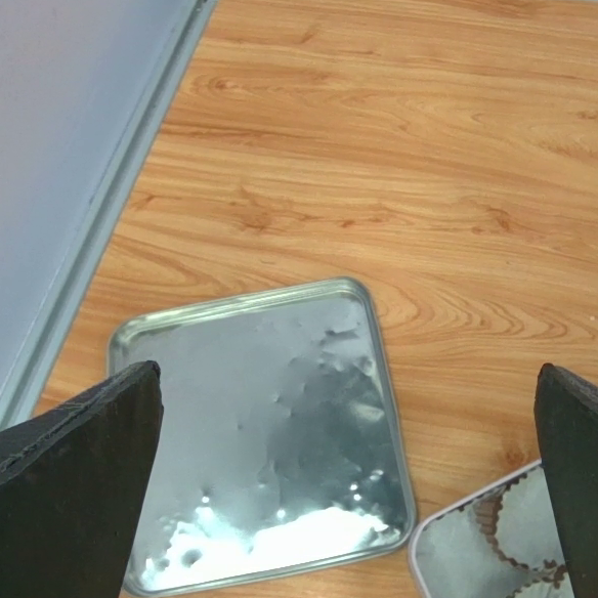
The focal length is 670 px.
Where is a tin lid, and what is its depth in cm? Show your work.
Position in the image: (264, 432)
Opposite edges: (225, 298), (275, 576)
Span in the image = √((275 - 225)² + (576 - 298)²) = 282 px
Actual span ≈ 19.0 cm
Distance from the camera = focal length · actual span / span in the image = 670 · 19.0 / 282 = 45.1 cm
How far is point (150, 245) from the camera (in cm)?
50.8
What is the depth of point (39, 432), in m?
0.100
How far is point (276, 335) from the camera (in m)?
0.464
